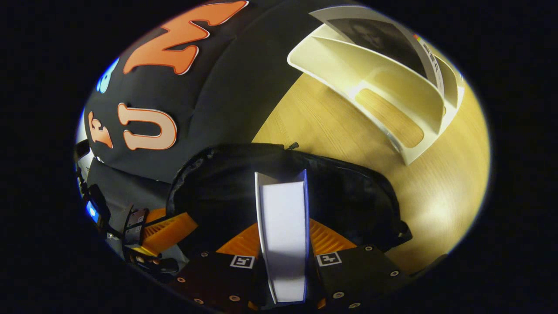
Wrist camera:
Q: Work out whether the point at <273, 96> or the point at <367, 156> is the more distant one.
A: The point at <273, 96> is more distant.
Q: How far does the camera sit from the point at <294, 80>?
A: Roughly 18.1 in from the viewpoint.
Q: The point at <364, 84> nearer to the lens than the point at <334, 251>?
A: No
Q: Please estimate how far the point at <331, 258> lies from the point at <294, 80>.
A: Around 22.9 in, point to point.
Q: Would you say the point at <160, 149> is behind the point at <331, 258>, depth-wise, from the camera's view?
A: Yes
